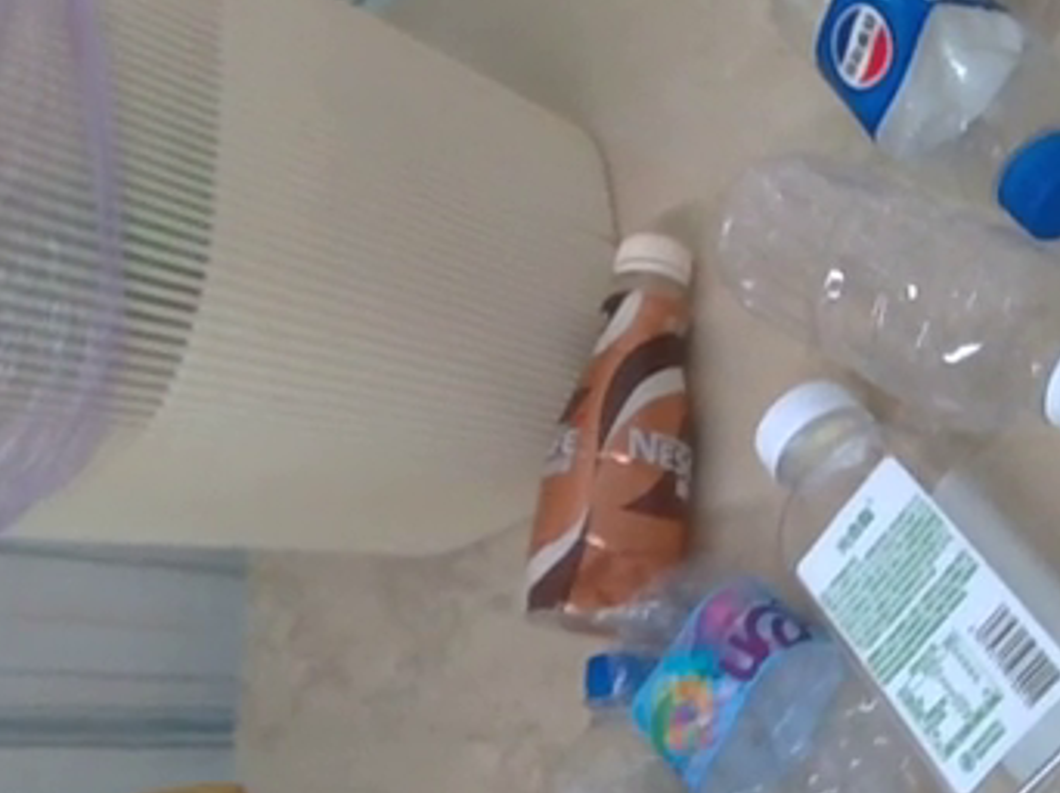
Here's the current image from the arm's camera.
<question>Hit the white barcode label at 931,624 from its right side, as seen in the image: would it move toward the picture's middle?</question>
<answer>Yes.</answer>
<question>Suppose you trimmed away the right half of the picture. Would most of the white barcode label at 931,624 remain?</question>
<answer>No.</answer>
